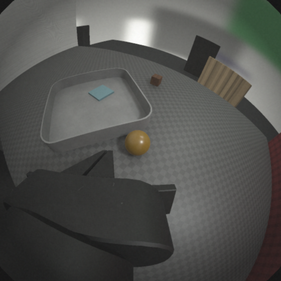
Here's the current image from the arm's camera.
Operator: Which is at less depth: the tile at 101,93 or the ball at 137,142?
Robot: The ball, it seems.
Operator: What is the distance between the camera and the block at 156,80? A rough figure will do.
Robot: It's roughly 317 mm from the lens.
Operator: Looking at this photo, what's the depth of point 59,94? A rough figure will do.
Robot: Looks like 266 mm.
